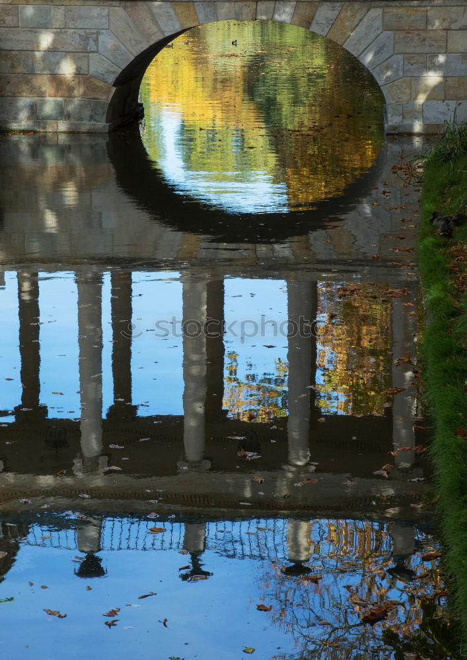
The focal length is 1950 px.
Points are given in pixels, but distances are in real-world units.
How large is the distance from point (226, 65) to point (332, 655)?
60.3 meters

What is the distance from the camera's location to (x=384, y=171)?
2934 centimetres

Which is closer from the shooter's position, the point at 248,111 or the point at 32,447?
the point at 32,447

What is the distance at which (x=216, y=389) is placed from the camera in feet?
43.0

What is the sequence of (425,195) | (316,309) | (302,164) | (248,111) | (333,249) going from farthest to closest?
1. (248,111)
2. (302,164)
3. (425,195)
4. (333,249)
5. (316,309)

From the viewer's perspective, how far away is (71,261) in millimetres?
19375

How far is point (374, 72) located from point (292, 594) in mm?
27355

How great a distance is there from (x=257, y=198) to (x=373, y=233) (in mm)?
4611

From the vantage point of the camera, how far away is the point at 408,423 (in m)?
12.0

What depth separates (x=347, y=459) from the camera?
11164mm

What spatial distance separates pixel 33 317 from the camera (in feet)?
52.5

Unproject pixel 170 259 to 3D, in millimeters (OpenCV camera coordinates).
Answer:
(-626, -702, 19484)

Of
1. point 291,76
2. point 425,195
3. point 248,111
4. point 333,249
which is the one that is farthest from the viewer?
point 291,76

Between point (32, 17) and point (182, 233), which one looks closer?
point (182, 233)

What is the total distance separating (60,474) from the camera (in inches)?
426

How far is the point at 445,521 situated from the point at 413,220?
13.4m

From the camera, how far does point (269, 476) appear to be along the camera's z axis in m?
10.7

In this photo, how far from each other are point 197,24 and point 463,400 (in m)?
24.5

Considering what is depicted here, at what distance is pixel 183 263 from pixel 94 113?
18036 millimetres

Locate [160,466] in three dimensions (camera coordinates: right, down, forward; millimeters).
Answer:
(-412, 773, 11062)

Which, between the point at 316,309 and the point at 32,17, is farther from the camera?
the point at 32,17

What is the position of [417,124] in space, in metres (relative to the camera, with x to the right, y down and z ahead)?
(3.33, -3.73, 35.37)

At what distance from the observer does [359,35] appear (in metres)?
34.7
